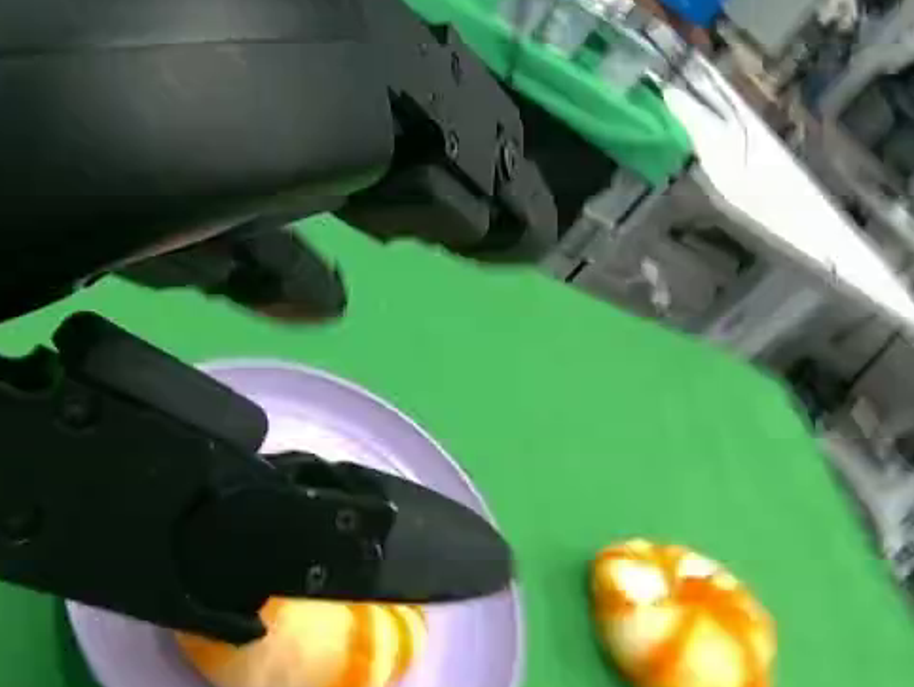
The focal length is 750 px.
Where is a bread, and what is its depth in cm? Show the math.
Position in the image: (329, 657)
Opposite edges: (180, 647), (413, 662)
Apparent size = √((413 - 180)² + (662 - 647)²) = 233 px
Physical size ≈ 8.4 cm
Distance = focal length · physical size / apparent size = 750 · 8.4 / 233 = 27.0 cm
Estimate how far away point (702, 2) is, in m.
0.900
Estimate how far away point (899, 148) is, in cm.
266.8
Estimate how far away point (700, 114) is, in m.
1.251
